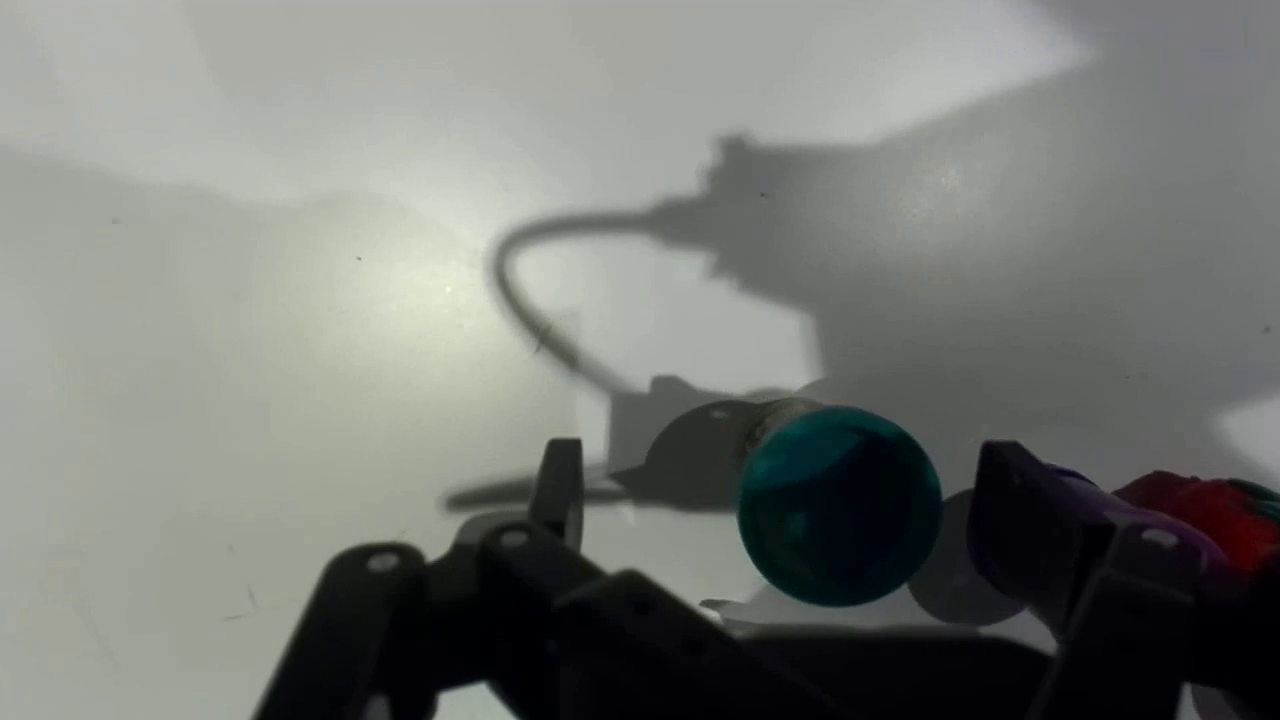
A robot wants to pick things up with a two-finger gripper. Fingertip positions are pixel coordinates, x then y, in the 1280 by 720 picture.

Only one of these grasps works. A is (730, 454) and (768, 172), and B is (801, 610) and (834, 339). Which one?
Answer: B

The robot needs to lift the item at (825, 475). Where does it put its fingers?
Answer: [[714, 554], [916, 399]]

